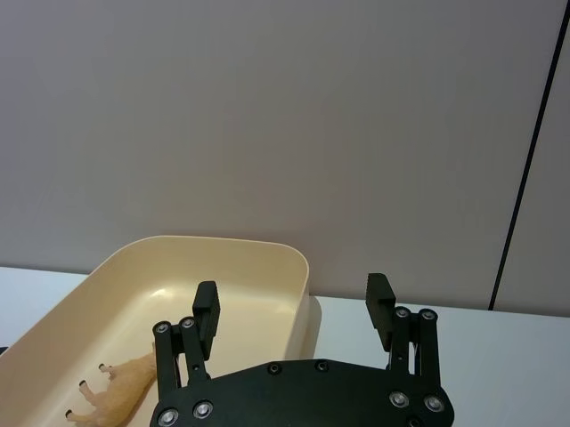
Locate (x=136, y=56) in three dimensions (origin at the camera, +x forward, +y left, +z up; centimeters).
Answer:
(32.6, 13.8, 14.8)

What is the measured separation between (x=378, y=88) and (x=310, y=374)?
0.810 feet

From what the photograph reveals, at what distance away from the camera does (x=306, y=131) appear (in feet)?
1.07

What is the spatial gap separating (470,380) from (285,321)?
19.5cm

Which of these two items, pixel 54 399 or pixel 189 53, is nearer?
pixel 189 53

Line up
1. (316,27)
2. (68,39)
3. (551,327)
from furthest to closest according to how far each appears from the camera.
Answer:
(551,327)
(68,39)
(316,27)

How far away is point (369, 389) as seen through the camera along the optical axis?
106 millimetres

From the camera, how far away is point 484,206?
324 millimetres

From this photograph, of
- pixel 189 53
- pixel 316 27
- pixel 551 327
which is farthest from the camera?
pixel 551 327

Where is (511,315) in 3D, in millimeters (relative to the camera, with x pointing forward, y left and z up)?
(379, -248, -111)

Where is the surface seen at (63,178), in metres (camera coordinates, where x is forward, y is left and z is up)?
(0.439, 0.278, 0.045)

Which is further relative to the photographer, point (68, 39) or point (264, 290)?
point (264, 290)

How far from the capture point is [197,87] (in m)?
0.33

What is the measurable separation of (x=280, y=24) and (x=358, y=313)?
31.0cm

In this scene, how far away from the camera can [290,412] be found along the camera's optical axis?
0.10 m

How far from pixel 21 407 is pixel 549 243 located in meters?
0.51

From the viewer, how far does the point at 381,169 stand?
32.9cm

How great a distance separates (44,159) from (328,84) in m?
0.36

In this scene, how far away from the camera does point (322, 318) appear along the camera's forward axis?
408 mm

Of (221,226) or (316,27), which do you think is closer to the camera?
(316,27)

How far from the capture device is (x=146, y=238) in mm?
436

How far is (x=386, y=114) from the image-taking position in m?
0.30

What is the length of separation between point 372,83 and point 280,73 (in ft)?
0.26
